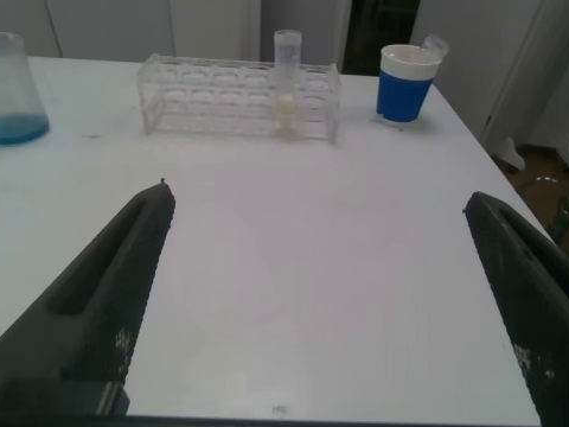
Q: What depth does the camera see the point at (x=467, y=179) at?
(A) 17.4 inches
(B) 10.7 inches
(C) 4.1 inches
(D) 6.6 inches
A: (A) 17.4 inches
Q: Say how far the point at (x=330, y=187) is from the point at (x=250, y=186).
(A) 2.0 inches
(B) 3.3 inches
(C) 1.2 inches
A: (B) 3.3 inches
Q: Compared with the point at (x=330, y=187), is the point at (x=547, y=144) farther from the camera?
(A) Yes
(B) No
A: (A) Yes
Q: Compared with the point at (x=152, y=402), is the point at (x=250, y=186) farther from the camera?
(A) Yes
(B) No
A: (A) Yes
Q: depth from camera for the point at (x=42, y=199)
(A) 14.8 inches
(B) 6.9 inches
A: (A) 14.8 inches
